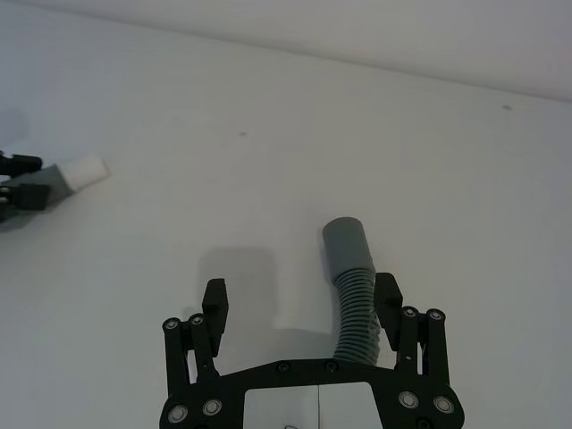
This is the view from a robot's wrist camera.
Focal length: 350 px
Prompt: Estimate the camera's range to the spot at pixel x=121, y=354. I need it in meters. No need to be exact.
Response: 0.23m

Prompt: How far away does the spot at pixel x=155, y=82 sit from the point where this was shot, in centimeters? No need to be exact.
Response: 40cm

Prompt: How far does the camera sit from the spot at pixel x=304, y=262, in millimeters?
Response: 272mm

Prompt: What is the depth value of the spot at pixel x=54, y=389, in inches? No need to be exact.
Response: 8in

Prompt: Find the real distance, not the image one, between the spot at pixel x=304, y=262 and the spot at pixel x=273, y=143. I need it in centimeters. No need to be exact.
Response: 13cm

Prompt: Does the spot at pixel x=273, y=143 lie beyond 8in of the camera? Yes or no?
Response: yes

